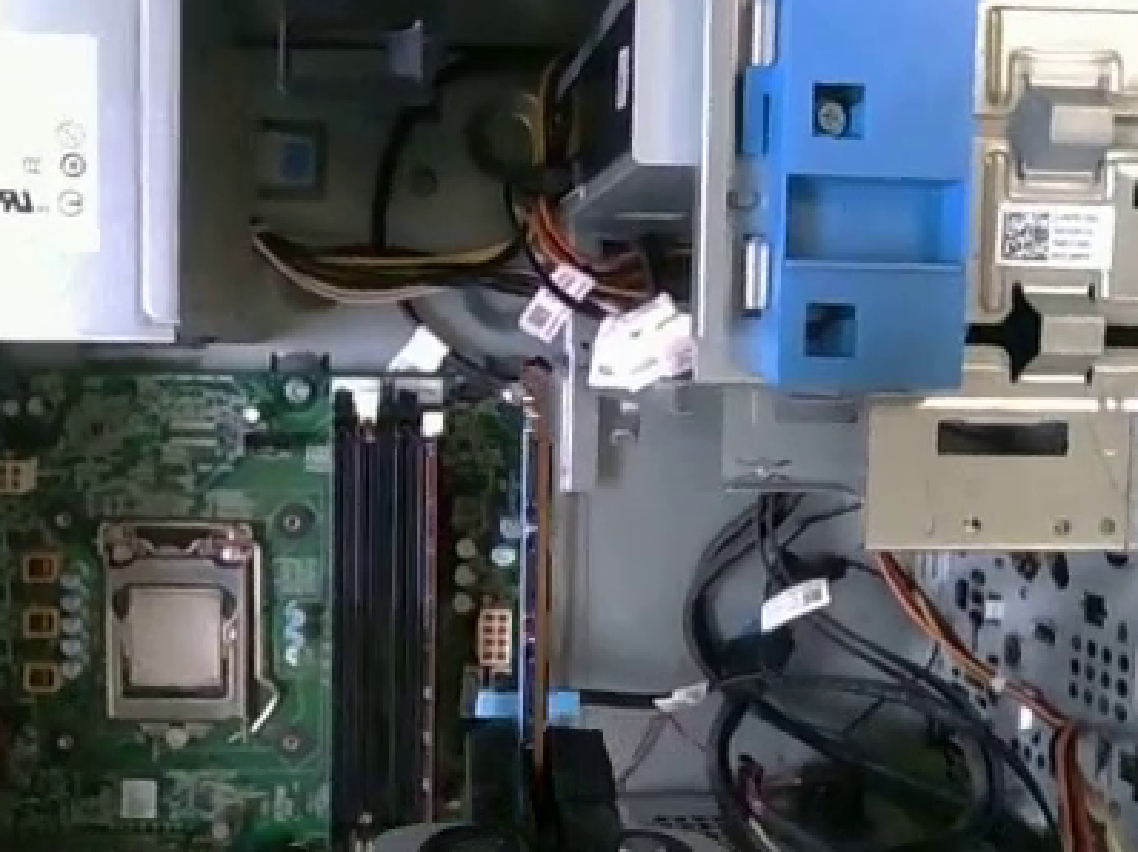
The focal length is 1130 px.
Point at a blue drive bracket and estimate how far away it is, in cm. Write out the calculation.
Location: (859, 118)
Endpoints: (753, 178), (970, 185)
Size in the image = sqrt((970 - 753)^2 + (185 - 178)^2) = 217 px
Actual size: about 4.3 cm
Depth = focal length * actual size / size in the image = 1130 * 4.3 / 217 = 22.4 cm
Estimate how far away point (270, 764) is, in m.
0.381
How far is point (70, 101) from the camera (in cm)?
22.5
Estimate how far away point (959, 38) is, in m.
0.222
